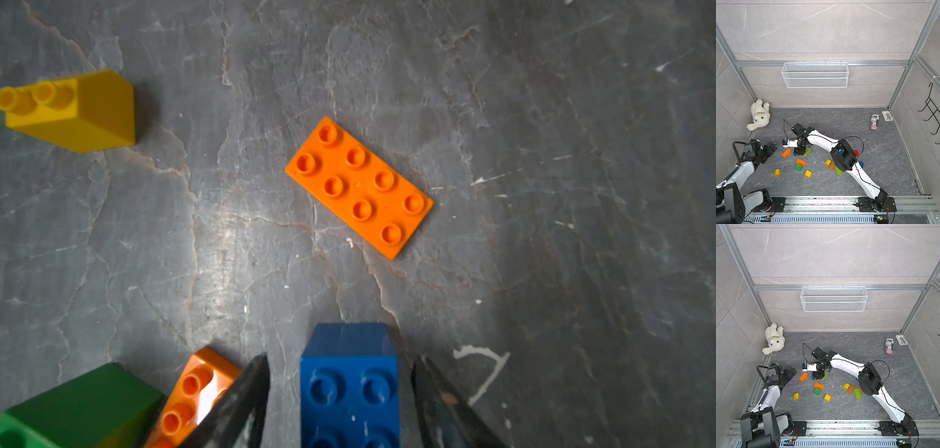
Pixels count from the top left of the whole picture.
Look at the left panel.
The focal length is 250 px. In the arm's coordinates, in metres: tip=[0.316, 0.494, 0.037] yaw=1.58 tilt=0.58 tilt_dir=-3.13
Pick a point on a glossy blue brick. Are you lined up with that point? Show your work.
Glossy blue brick: pixel (348, 384)
Going straight down, the gripper lands at: (346, 368)
Error right in the image ≈ 0.001 m
Error up in the image ≈ 0.004 m
Image right, in the arm's axes = (cos(yaw), sin(yaw)) = (cos(1.58), sin(1.58)) = (-0.009, 1.000)
Image up, in the arm's axes = (-sin(yaw), cos(yaw)) = (-1.000, -0.009)
Move = error right × image right + error up × image up = 0.001 × (-0.009, 1.000) + 0.004 × (-1.000, -0.009) = (-0.004, 0.001) m
Goal = tip + move = (0.316, 0.494) + (-0.004, 0.001) = (0.312, 0.495) m
Distance to move = √((-0.004)² + 0.001²) = 0.004 m
Lined up (within 0.02 m)? 0.004 < 0.02, so yes
